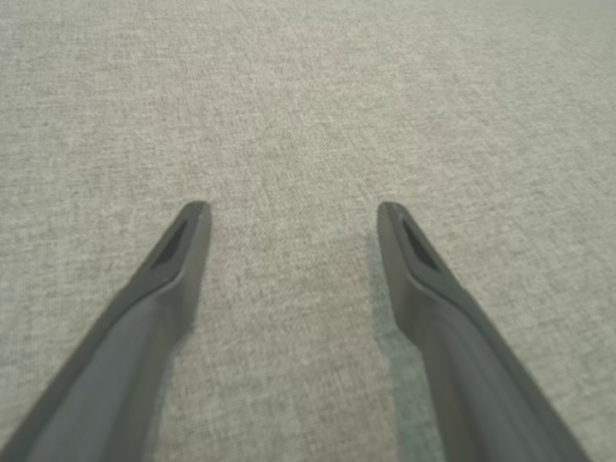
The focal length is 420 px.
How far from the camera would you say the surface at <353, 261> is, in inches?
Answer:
around 4.2 inches
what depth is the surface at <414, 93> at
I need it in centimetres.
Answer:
around 16.0 centimetres
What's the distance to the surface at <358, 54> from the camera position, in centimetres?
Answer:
around 17.3 centimetres
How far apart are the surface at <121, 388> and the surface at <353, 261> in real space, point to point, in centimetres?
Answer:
around 6.0 centimetres
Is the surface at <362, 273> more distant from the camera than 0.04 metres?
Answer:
yes
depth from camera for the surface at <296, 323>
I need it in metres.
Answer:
around 0.093 metres
